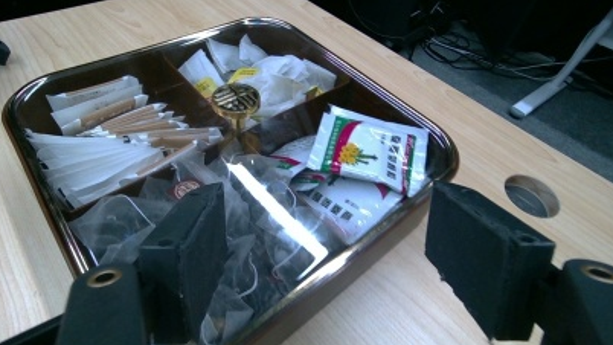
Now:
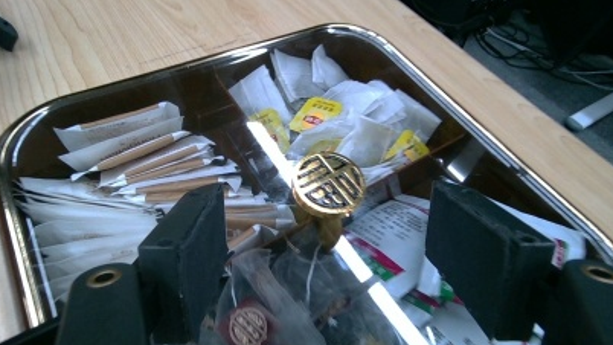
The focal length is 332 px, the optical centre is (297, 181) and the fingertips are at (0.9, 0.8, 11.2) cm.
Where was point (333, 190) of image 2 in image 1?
[238, 102]
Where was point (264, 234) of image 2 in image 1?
[200, 144]
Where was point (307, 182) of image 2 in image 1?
[221, 99]
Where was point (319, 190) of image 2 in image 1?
[229, 103]
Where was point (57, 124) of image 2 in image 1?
[48, 92]
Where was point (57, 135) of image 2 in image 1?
[47, 100]
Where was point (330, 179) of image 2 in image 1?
[237, 97]
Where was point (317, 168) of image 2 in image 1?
[228, 93]
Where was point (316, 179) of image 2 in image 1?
[227, 98]
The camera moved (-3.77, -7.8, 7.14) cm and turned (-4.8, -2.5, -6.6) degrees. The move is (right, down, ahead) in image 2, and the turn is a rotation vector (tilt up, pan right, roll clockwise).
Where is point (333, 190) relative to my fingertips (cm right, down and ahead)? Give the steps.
In image 1: (238, 102)
Lens distortion: small
Without the rotation = (238, 102) rotated by (4.8, 2.5, 6.6) degrees = (263, 67)
Shift in y = 67 - 190 = -123 px
Pixels from centre = 67 - 181 = -114 px
Depth = (focal length * move down - pixels from centre * move ahead) / shift = (332 * (-7.8) - (-114) * 7.14) / (-123) = (-2589.6 - (-813.96)) / (-123) = -1775.64 / (-123) = 14.4 cm
Right of the camera = (x - centre x) * depth / focal length = (333 - 297) * 14.4 / 332 = 1.6 cm
Down from the camera = (y - centre y) * depth / focal length = (190 - 181) * 14.4 / 332 = 0.4 cm
From the fingertips = (right, down, depth) - fingertips = (1.6, 0.4, 14.4) - (0.9, 0.8, 11.2) = (0.7, -0.4, 3.2) cm
If I closed now, would that point be between the fingertips? no
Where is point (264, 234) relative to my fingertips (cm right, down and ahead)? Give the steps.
In image 1: (200, 144)
Lens distortion: small
Without the rotation = (200, 144) rotated by (4.8, 2.5, 6.6) degrees = (221, 106)
Shift in y = 106 - 234 = -128 px
Pixels from centre = 106 - 181 = -75 px
Depth = (focal length * move down - pixels from centre * move ahead) / shift = (332 * (-7.8) - (-75) * 7.14) / (-128) = (-2589.6 - (-535.5)) / (-128) = -2054.1 / (-128) = 16.0 cm
Right of the camera = (x - centre x) * depth / focal length = (264 - 297) * 16.0 / 332 = -1.6 cm
Down from the camera = (y - centre y) * depth / focal length = (234 - 181) * 16.0 / 332 = 2.6 cm
From the fingertips = (right, down, depth) - fingertips = (-1.6, 2.6, 16.0) - (0.9, 0.8, 11.2) = (-2.5, 1.8, 4.8) cm
If I closed now, would that point be between the fingertips? no
